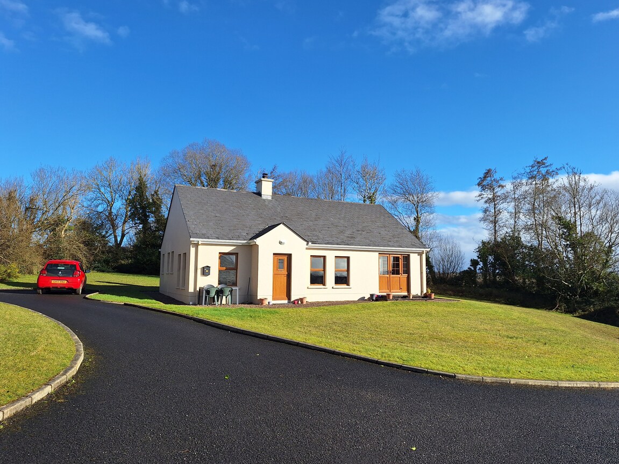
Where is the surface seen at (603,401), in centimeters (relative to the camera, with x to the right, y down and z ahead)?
(477, 276, 667)

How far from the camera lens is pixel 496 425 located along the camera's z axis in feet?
17.0

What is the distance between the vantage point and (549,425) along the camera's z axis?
5.31m

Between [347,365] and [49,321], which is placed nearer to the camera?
[347,365]

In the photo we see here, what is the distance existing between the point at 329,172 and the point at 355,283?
26112 millimetres

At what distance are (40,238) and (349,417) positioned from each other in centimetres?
3769

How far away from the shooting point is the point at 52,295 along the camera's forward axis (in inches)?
752

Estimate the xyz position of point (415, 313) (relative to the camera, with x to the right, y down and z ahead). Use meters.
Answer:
(4.55, 3.49, 17.68)

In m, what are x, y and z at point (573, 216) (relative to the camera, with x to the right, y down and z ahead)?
(18.31, -1.06, 28.58)

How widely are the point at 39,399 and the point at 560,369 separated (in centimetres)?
949

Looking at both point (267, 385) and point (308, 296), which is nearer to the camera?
point (267, 385)

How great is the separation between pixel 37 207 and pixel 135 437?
127 ft

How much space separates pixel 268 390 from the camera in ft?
20.2

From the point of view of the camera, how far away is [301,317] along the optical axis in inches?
599

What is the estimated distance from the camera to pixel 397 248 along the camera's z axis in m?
23.0

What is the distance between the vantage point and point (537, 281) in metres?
29.5

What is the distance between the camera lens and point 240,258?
19473 millimetres

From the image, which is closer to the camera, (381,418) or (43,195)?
(381,418)

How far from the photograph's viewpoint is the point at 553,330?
16435mm

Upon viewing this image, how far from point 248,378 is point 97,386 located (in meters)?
2.20

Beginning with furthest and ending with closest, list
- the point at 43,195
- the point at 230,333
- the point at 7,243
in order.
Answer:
the point at 43,195
the point at 7,243
the point at 230,333

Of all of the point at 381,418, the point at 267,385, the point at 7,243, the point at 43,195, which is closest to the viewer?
the point at 381,418

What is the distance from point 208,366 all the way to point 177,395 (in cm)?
162
